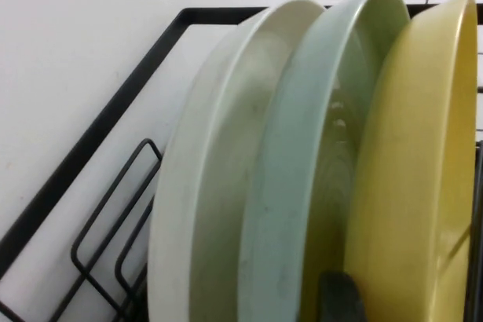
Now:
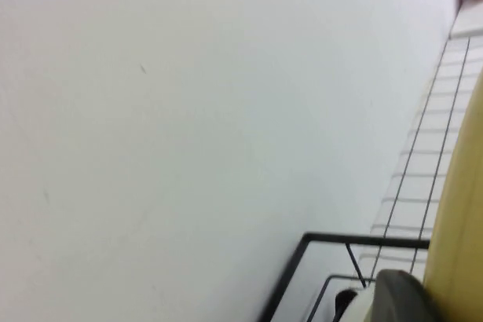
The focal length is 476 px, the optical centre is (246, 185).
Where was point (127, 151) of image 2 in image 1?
out of view
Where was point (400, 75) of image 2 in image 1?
out of view
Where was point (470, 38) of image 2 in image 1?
out of view
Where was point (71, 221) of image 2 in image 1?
out of view
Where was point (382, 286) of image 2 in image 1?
on the gripper
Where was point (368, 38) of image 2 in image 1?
out of view
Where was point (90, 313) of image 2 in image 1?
out of view
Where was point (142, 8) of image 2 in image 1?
out of view
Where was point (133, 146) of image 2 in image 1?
out of view
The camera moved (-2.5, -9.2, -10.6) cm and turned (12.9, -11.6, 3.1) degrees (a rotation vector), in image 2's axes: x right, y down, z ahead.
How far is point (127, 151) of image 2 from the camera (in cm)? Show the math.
Same point in image 1: out of view, so can't triangulate
Estimated depth ≈ 28.9 cm
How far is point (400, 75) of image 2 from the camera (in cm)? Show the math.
Same point in image 1: out of view, so can't triangulate
Estimated depth ≈ 70.4 cm
